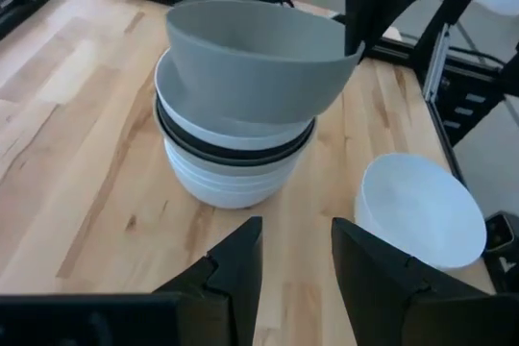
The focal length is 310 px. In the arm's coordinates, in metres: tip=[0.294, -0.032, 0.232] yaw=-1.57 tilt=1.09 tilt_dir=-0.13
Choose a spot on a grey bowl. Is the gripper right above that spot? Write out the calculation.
Grey bowl: at (258, 67)
Spot straight below the gripper: below the image
Gap right in the image ≈ -0.016 m
Gap up in the image ≈ 0.119 m
Image right, in the arm's axes = (cos(yaw), sin(yaw)) = (cos(-1.57), sin(-1.57)) = (0.001, -1.000)
Image up, in the arm's axes = (-sin(yaw), cos(yaw)) = (1.000, 0.001)
Move = gap right * image right + gap up * image up = -0.016 * (0.001, -1.000) + 0.119 * (1.000, 0.001) = (0.119, 0.016) m
Goal = tip + move = (0.294, -0.032) + (0.119, 0.016) = (0.413, -0.016) m
Length of the move = sqrt(0.119^2 + 0.016^2) = 0.120 m
Lined up (within 0.02 m)? 0.120 >= 0.02, so no
